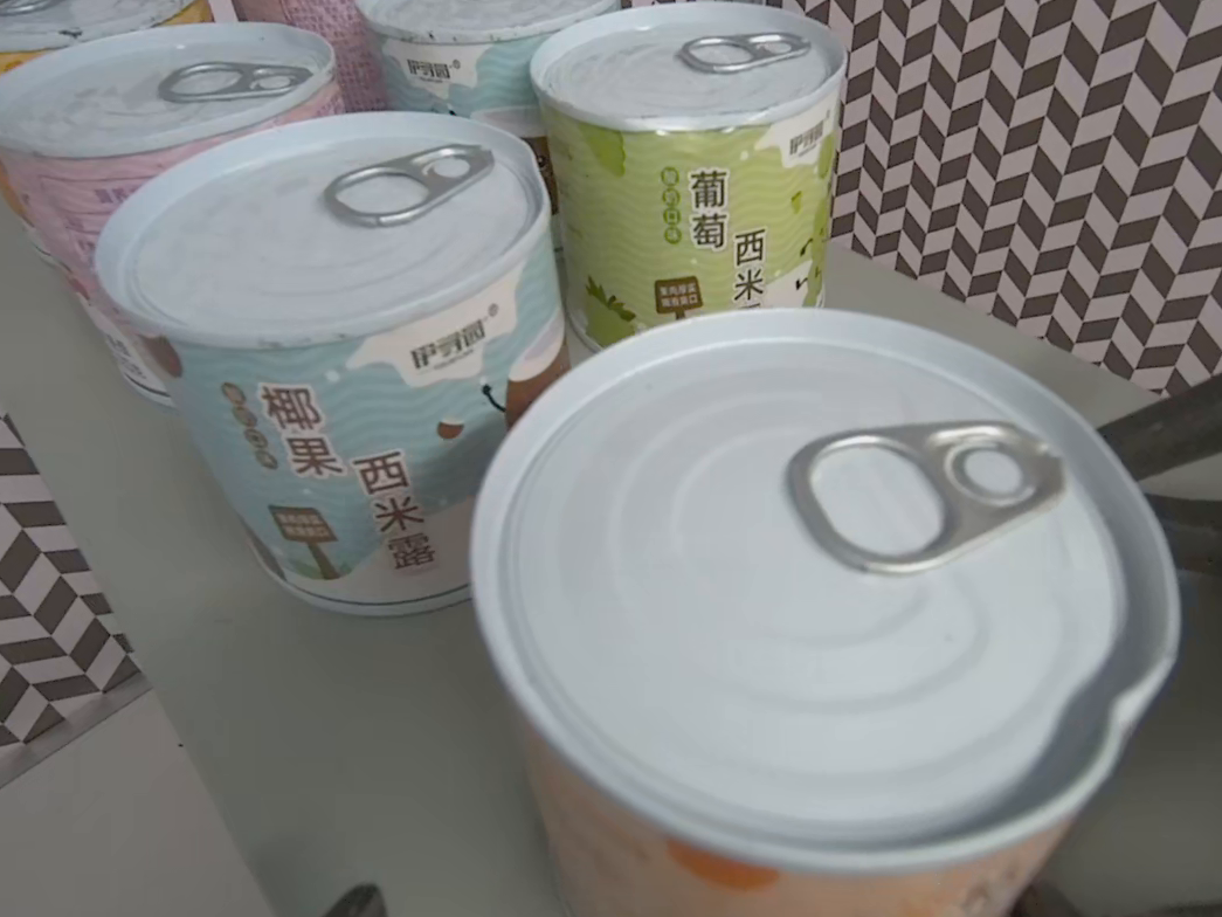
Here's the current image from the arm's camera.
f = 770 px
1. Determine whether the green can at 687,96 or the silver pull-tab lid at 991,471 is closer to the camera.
silver pull-tab lid
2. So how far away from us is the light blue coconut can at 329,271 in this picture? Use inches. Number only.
5
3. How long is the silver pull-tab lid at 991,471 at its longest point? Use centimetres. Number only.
3
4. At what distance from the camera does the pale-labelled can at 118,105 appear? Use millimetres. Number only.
177
